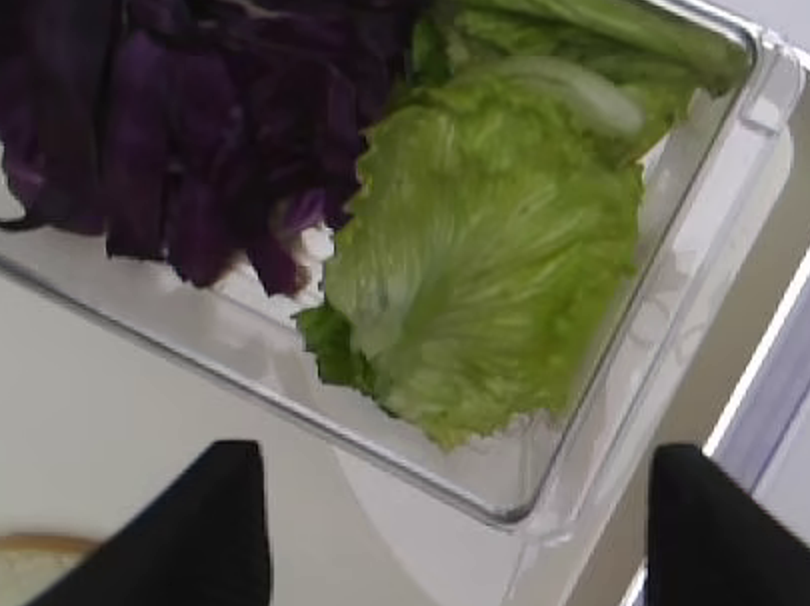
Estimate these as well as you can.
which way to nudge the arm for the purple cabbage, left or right left
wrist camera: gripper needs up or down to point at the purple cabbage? up
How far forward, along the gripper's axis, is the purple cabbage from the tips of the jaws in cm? about 14.7 cm
